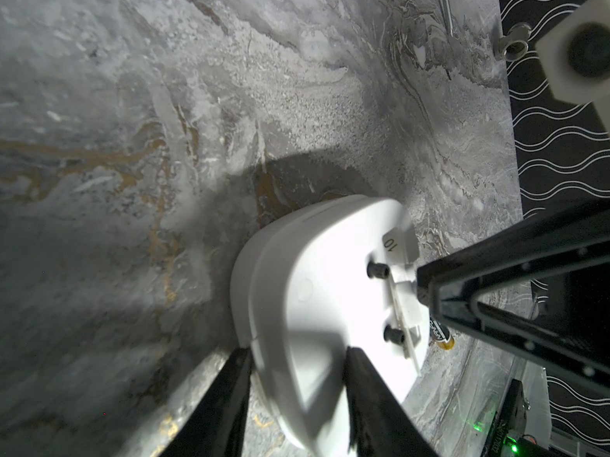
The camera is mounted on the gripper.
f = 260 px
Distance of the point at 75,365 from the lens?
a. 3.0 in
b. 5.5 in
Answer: a. 3.0 in
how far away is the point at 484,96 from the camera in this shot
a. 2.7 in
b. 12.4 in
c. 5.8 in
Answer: b. 12.4 in
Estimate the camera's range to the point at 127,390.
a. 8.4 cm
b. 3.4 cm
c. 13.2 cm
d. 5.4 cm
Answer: a. 8.4 cm
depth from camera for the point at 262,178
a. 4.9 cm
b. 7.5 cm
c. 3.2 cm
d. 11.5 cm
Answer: d. 11.5 cm
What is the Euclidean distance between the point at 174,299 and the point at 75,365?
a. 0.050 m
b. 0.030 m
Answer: b. 0.030 m
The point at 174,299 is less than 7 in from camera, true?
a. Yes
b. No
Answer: a. Yes
